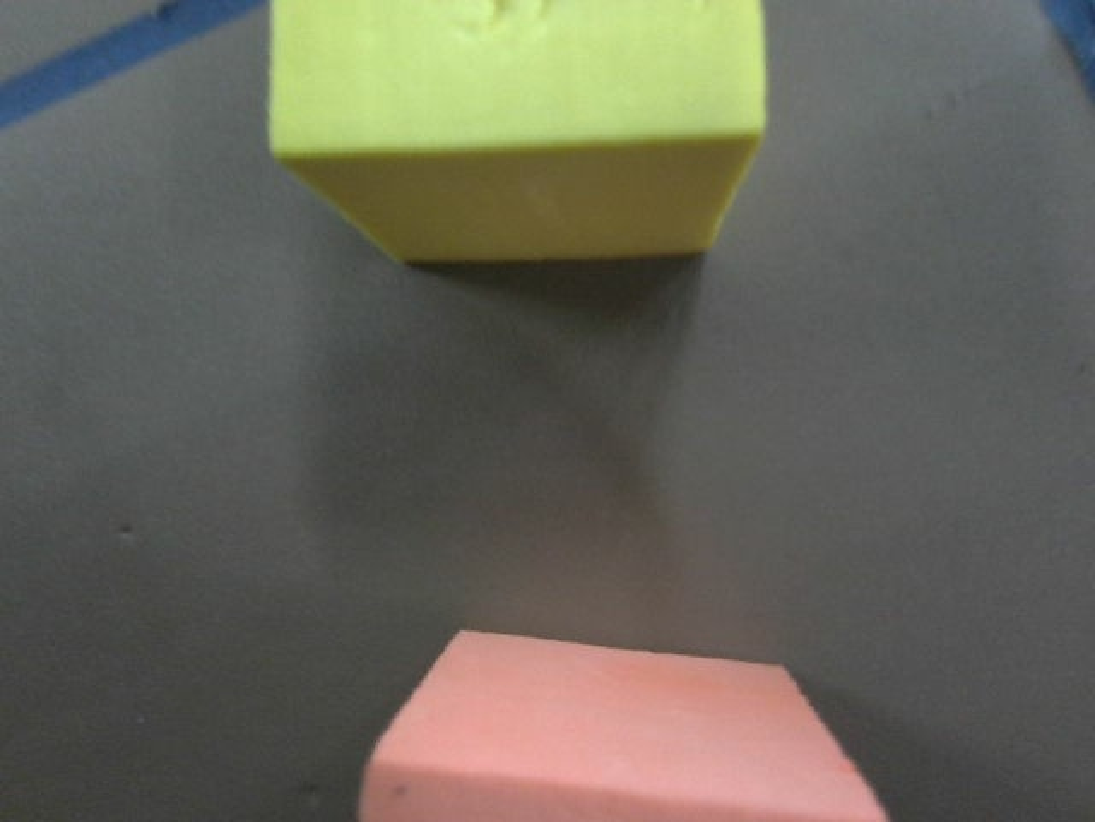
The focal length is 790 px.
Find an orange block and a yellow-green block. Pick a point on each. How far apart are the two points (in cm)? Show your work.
Orange block: at (616, 735), depth ~ 10.9 cm
Yellow-green block: at (514, 120), depth ~ 9.8 cm
Offset in the image plane ~ 8.1 cm
Depth offset = 10.9 - 9.8 = 1.1 cm
Distance = sqrt(offset in the image plane**2 + depth offset**2) = sqrt(8.1**2 + 1.1**2) = 8.2 cm
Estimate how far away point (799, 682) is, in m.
0.148
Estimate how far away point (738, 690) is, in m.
0.132
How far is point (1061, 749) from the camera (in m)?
0.143
